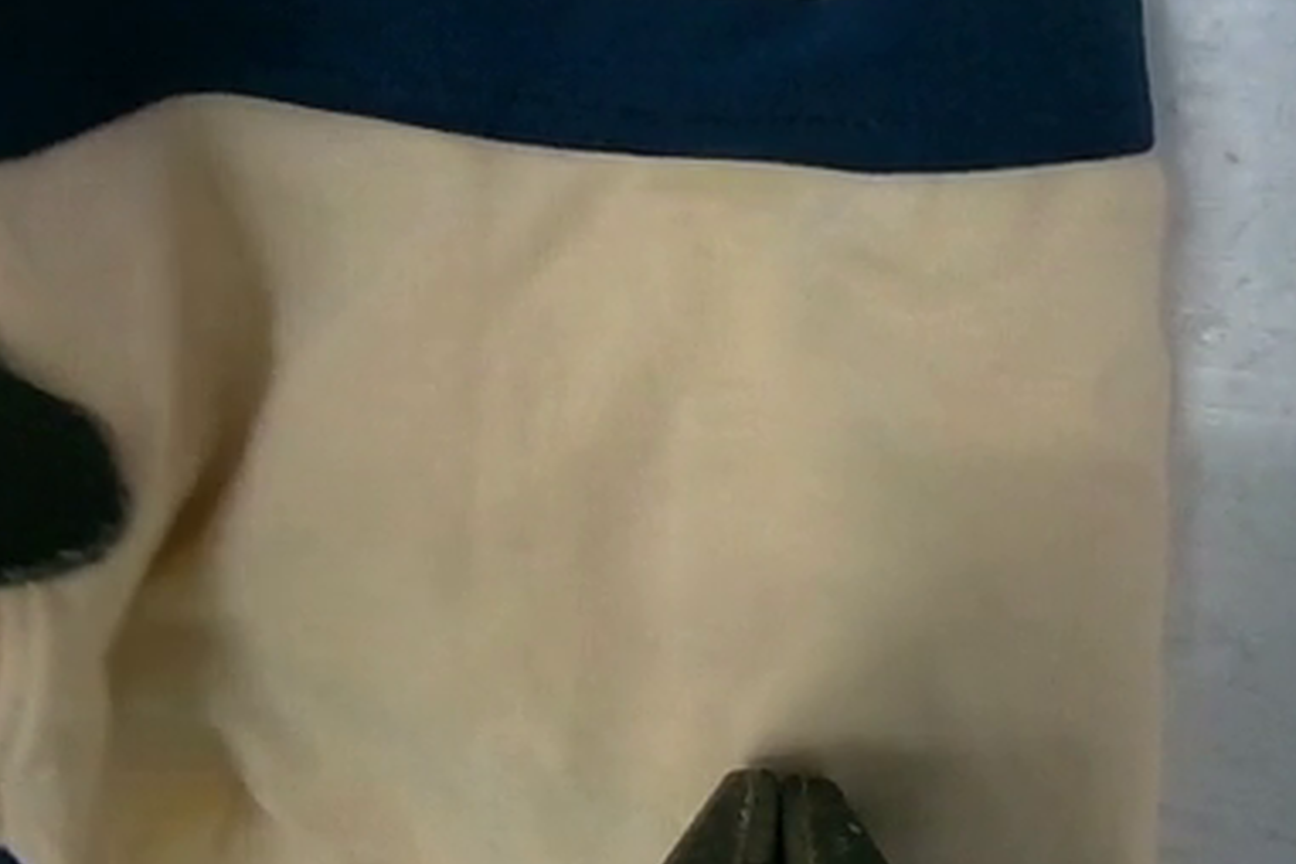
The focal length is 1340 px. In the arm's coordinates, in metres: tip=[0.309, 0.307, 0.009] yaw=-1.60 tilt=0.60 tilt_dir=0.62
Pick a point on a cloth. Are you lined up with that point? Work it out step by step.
Cloth: at (627, 389)
Spot straight below the gripper: (755, 783)
Offset right in the picture ≈ -0.012 m
Offset up in the picture ≈ 0.045 m
Picture right, in the arm's axes = (cos(yaw), sin(yaw)) = (cos(-1.60), sin(-1.60)) = (-0.029, -1.000)
Picture up, in the arm's axes = (-sin(yaw), cos(yaw)) = (1.000, -0.029)
Move = offset right · picture right + offset up · picture up = -0.012 · (-0.029, -1.000) + 0.045 · (1.000, -0.029) = (0.045, 0.011) m
Goal = tip + move = (0.309, 0.307) + (0.045, 0.011) = (0.354, 0.318) m
Distance to move = √(0.045² + 0.011²) = 0.046 m
Lined up (within 0.02 m)? 0.046 ≥ 0.02, so no
